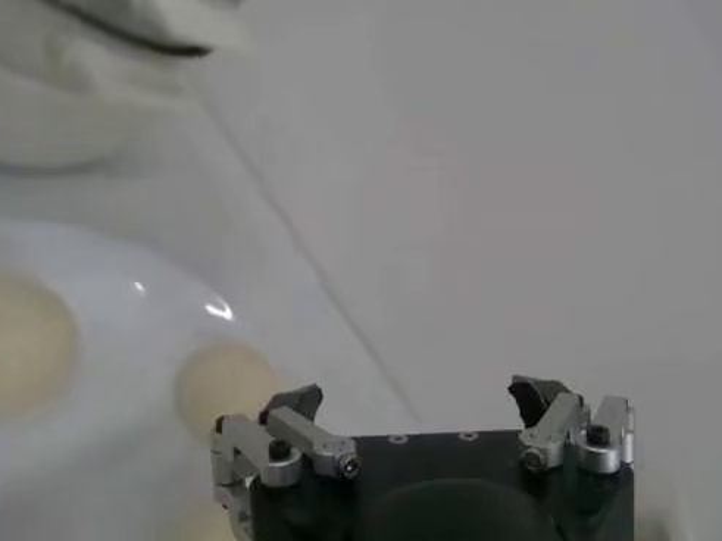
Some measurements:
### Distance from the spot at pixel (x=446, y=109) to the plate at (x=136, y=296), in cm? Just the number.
37.8

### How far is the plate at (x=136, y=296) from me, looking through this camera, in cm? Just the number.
38.9

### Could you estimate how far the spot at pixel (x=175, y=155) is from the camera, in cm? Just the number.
56.8

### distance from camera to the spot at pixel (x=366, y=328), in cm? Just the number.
64.6

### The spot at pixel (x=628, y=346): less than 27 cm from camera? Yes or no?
No

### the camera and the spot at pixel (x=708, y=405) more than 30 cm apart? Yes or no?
Yes

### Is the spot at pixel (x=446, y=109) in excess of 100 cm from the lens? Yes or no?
No

